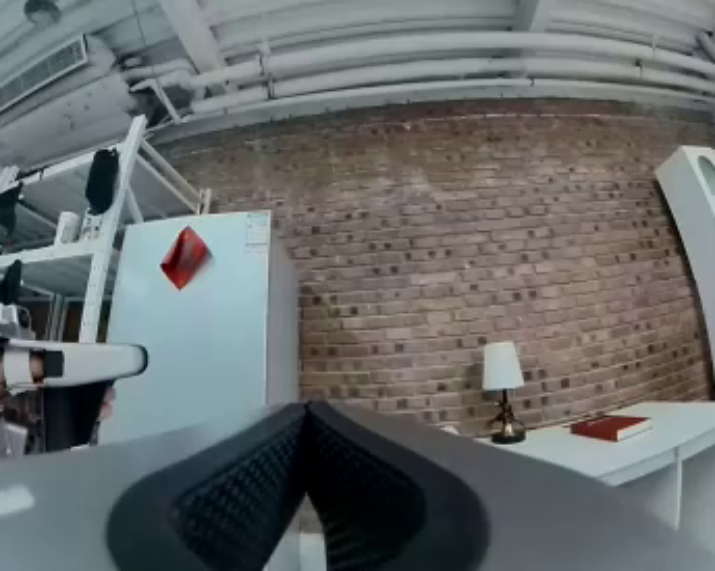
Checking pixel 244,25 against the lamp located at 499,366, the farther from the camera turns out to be pixel 244,25.
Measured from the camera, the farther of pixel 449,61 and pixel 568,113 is pixel 568,113.
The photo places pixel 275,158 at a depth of 1.68 metres.
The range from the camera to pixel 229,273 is 0.83 metres.
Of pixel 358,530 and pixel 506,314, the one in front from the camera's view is pixel 358,530.
